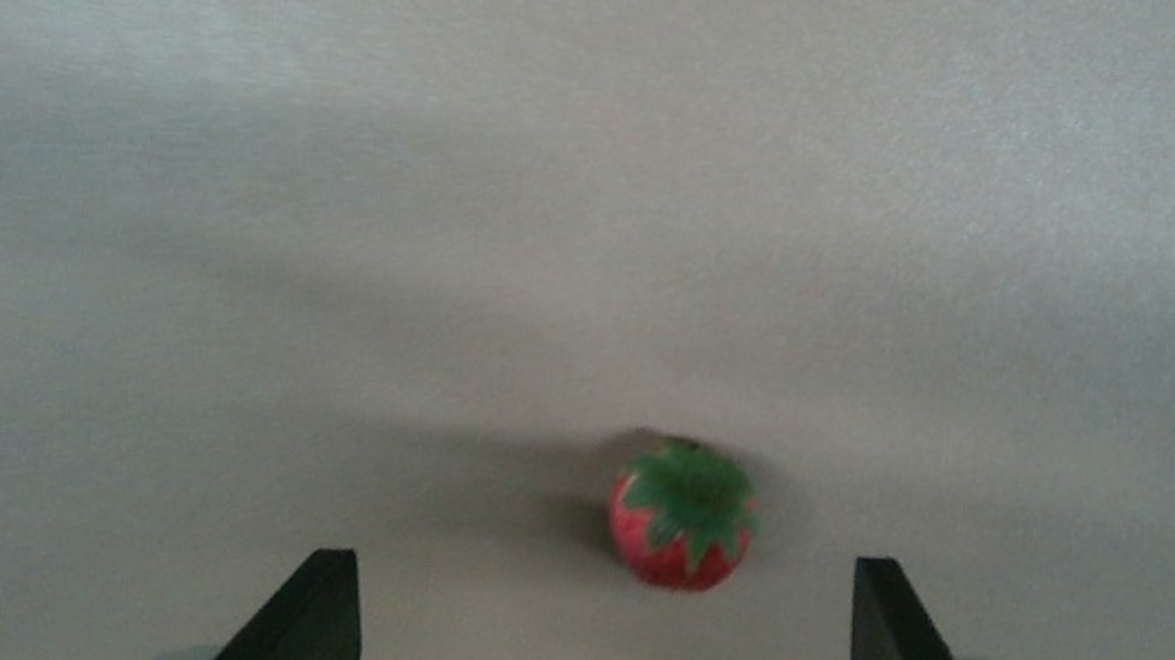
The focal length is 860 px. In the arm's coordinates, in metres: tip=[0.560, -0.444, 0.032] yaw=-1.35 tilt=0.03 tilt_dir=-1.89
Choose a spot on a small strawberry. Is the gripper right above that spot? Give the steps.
Small strawberry: at (681, 504)
Spot straight below the gripper: (612, 531)
Offset right in the picture ≈ 0.015 m
Offset up in the picture ≈ 0.014 m
Picture right, in the arm's axes = (cos(yaw), sin(yaw)) = (cos(-1.35), sin(-1.35)) = (0.219, -0.976)
Picture up, in the arm's axes = (-sin(yaw), cos(yaw)) = (0.976, 0.219)
Move = offset right × picture right + offset up × picture up = 0.015 × (0.219, -0.976) + 0.014 × (0.976, 0.219) = (0.017, -0.012) m
Goal = tip + move = (0.560, -0.444) + (0.017, -0.012) = (0.577, -0.456) m
Length of the move = √(0.017² + (-0.012)²) = 0.021 m
Lined up (within 0.02 m)? 0.021 ≥ 0.02, so no
